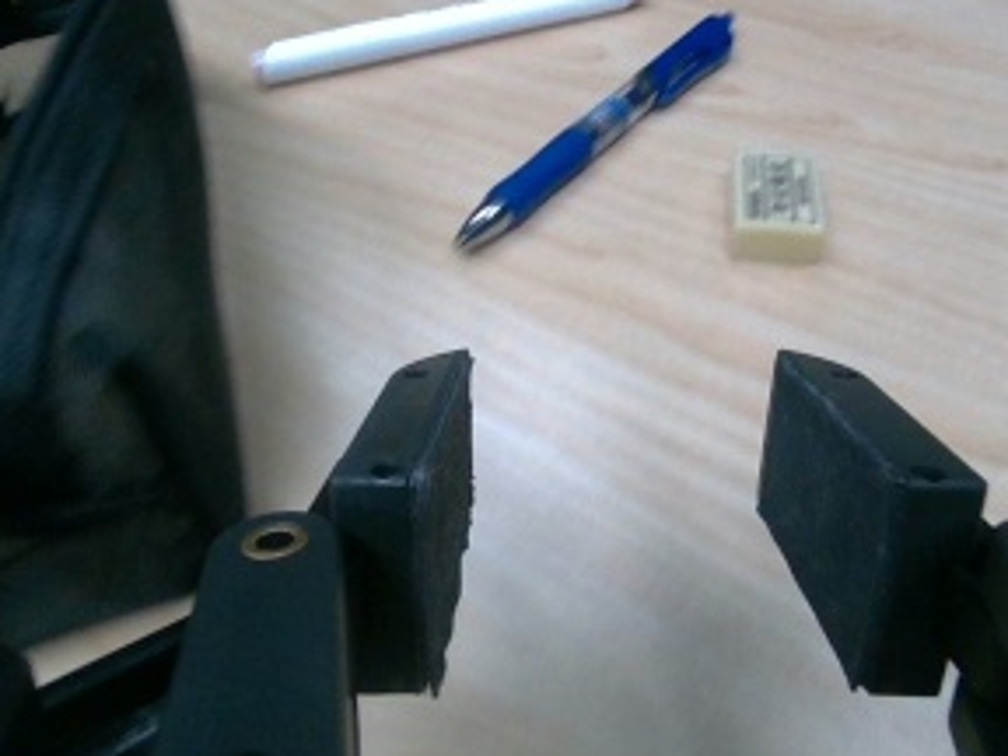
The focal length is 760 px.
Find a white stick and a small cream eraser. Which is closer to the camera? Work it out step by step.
White stick: pixel (362, 43), depth ≈ 25.9 cm
Small cream eraser: pixel (775, 180), depth ≈ 20.2 cm
Depths: 20.2 < 25.9
Answer: small cream eraser
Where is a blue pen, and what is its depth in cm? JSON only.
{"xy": [698, 54], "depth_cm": 25.3}
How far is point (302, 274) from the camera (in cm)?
20.1
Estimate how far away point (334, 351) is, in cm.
18.4
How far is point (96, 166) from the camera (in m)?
0.115
